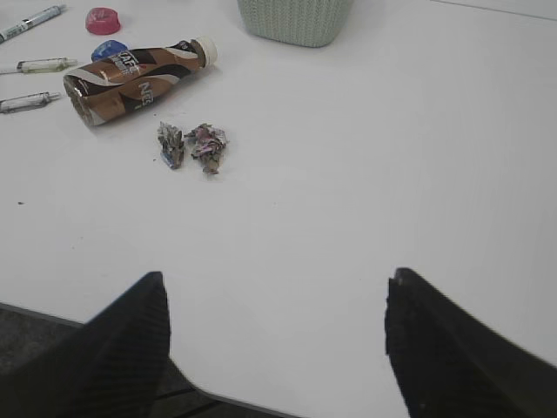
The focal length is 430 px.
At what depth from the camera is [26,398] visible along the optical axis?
6.5 cm

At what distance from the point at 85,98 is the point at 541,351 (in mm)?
449

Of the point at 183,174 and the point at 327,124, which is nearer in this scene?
the point at 183,174

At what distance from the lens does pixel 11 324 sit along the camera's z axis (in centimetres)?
105.6

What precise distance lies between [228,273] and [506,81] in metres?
0.418

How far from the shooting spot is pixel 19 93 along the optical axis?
479mm

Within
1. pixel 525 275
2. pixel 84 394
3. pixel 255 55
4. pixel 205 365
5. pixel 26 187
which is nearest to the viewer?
pixel 84 394

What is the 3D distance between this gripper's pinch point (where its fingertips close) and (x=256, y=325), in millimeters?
228

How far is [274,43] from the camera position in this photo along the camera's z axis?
1.835 ft

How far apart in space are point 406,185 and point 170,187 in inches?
9.17

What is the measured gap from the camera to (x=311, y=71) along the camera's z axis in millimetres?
528

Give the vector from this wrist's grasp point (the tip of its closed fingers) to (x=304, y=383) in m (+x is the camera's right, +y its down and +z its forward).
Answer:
(0.019, 0.113, 0.190)

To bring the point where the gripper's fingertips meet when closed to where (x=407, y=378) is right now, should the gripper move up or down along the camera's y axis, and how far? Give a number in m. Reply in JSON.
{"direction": "down", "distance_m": 0.019}

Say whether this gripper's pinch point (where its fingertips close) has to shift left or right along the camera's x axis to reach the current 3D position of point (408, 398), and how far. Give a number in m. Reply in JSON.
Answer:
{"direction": "right", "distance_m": 0.032}

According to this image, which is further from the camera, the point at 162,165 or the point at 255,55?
the point at 255,55

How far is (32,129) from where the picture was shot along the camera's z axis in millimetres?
448

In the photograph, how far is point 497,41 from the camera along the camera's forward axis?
22.82 inches

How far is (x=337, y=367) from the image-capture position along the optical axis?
1.043ft

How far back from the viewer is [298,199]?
410 millimetres

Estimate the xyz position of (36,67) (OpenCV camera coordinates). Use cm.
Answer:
(-28.2, -14.4, 49.8)

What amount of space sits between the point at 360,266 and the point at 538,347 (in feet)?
0.482

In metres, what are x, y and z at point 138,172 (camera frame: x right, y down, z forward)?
(-0.139, -0.019, 0.421)

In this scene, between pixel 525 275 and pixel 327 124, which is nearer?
pixel 525 275

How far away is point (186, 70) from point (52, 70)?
164 millimetres

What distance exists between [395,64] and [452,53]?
8.4 cm

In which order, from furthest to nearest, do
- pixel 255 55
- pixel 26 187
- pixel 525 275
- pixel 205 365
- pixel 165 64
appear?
pixel 255 55, pixel 165 64, pixel 26 187, pixel 525 275, pixel 205 365

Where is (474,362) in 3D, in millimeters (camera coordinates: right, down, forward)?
(33, 29, 73)
